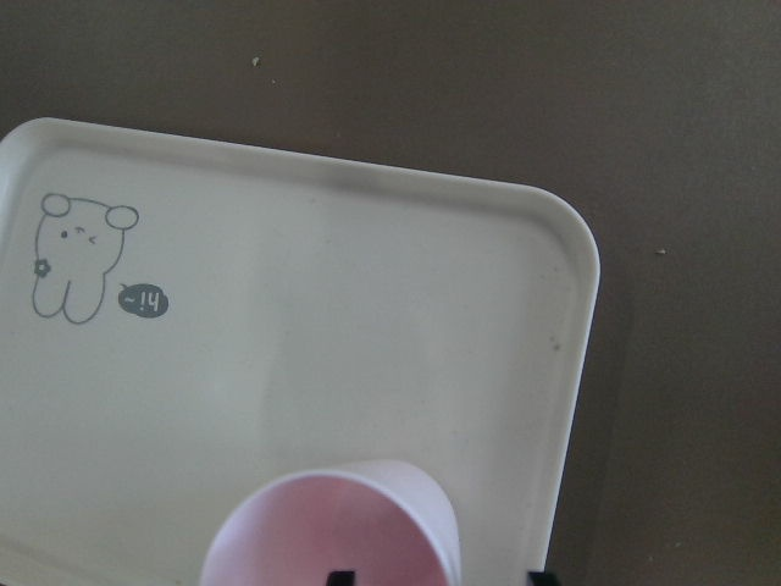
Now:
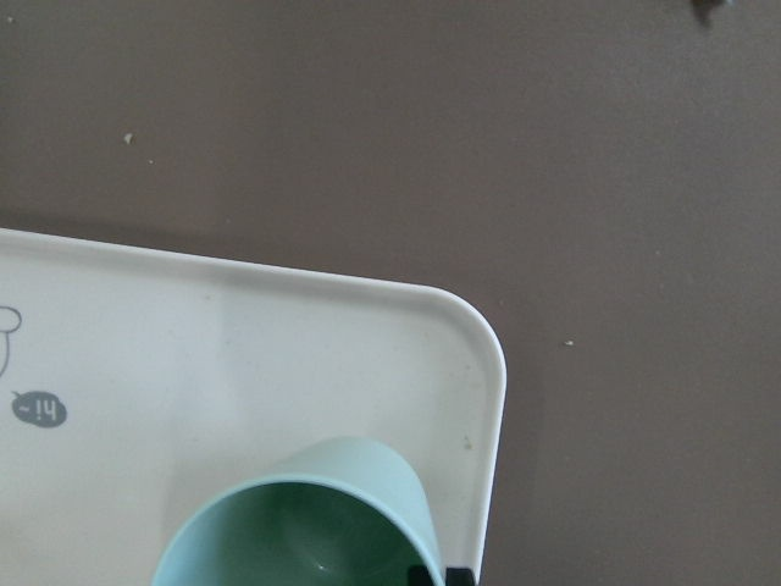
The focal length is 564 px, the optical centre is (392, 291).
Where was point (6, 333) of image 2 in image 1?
[123, 230]
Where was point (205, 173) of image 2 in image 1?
[322, 92]
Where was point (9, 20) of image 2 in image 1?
out of view
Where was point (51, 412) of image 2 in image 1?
[154, 303]
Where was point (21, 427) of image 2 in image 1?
[124, 317]
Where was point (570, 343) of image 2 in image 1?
[662, 252]
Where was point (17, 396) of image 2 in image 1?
[124, 288]
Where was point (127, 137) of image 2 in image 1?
[254, 60]
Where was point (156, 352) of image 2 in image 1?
[259, 250]
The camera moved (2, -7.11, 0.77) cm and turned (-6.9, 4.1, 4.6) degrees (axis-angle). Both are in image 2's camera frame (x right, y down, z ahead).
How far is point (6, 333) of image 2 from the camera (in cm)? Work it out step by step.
Match in image 1: (123, 230)
Lens distortion: small
With the camera's turn undone = (123, 230) rotated by (6.9, -4.1, -4.6) degrees = (59, 181)
Disparity in y = 181 - 333 = -152 px
Pixels from centre = 181 - 291 = -110 px
Depth = (focal length * move down - pixels from centre * move ahead) / disparity = (564 * (-7.11) - (-110) * 0.77) / (-152) = (-4010.04 - (-84.7)) / (-152) = -3925.34 / (-152) = 25.8 cm
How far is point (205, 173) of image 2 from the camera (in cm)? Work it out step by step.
Match in image 1: (322, 92)
Lens distortion: small
With the camera's turn undone = (322, 92) rotated by (6.9, -4.1, -4.6) degrees = (256, 17)
Disparity in y = 17 - 173 = -156 px
Pixels from centre = 17 - 291 = -274 px
Depth = (focal length * move down - pixels from centre * move ahead) / disparity = (564 * (-7.11) - (-274) * 0.77) / (-156) = (-4010.04 - (-210.98)) / (-156) = -3799.06 / (-156) = 24.4 cm
